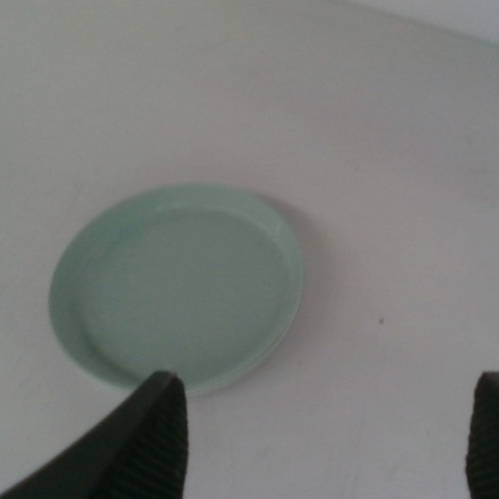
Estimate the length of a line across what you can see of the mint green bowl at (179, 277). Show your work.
True size ≈ 18.6 cm
Edge pixels: (54, 276), (300, 298)
Size in the image = √((300 − 54)² + (298 − 276)²) = 247 px
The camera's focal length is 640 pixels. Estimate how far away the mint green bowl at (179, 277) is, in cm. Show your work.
Distance from the camera = focal length × true size ÷ size in the image = 640 × 18.6 ÷ 247 = 48.2 cm
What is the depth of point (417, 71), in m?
0.62
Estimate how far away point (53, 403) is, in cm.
44.4
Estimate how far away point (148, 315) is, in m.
0.48
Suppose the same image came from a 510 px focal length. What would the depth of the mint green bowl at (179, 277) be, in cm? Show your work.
Distance from the camera = focal length × true size ÷ size in the image = 510 × 18.6 ÷ 247 = 38.4 cm
